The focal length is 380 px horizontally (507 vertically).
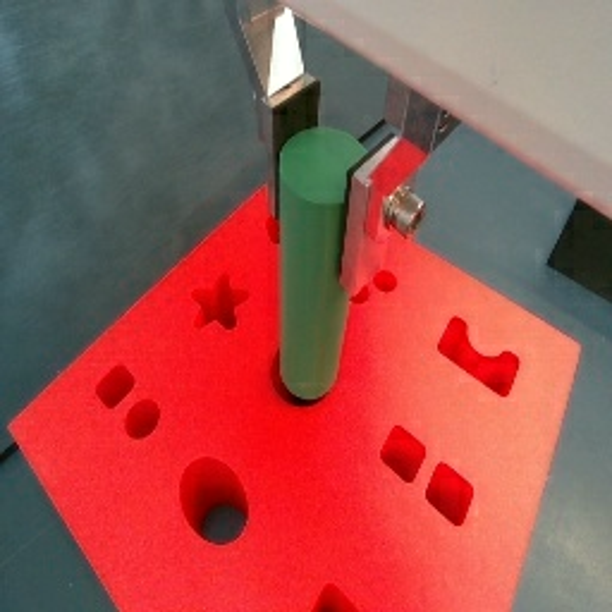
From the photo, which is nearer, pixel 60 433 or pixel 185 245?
pixel 60 433

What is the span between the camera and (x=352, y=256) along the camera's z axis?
0.123m

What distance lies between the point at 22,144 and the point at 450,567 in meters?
0.312

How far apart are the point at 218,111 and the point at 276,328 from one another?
0.582ft

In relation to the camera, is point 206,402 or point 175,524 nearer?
point 175,524

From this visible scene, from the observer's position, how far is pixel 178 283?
0.811ft

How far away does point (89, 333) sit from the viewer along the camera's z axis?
26.3cm

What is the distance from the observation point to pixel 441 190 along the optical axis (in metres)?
0.378

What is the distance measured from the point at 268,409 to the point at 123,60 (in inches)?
9.15

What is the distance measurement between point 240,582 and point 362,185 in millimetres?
132

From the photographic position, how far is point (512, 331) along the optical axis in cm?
22.3

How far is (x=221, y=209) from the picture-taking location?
0.324m

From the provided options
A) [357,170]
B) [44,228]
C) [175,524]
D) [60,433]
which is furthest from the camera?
[44,228]

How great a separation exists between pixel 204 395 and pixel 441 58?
0.566 feet

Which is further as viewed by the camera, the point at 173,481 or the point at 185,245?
the point at 185,245

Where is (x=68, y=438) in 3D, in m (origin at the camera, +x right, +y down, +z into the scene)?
(-0.120, 0.051, 0.193)

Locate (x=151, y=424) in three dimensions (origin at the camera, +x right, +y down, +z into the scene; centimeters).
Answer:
(-8.3, 4.9, 21.1)

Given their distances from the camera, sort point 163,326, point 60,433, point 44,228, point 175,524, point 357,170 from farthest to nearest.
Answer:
point 44,228, point 163,326, point 60,433, point 175,524, point 357,170

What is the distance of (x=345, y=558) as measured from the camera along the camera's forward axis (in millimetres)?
163

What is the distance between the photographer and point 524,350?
21.6cm

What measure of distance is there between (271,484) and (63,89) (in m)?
0.248

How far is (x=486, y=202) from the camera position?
1.205 feet

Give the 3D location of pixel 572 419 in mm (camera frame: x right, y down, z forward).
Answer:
(184, 56, 249)
